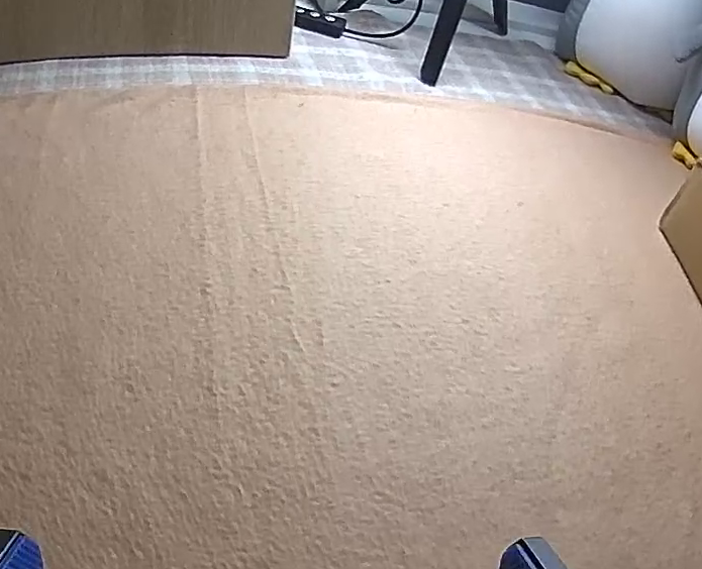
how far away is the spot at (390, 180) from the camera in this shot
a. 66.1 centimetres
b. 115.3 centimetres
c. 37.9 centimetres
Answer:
c
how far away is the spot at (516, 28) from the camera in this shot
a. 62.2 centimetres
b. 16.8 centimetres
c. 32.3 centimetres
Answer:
a
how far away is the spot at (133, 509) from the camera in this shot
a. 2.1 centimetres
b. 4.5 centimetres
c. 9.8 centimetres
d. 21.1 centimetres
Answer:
d
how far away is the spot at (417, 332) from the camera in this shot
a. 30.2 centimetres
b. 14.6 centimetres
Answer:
a
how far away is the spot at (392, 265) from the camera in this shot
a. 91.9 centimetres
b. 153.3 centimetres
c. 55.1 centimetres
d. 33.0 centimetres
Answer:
d
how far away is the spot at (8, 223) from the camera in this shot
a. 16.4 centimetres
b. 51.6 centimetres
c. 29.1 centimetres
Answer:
c
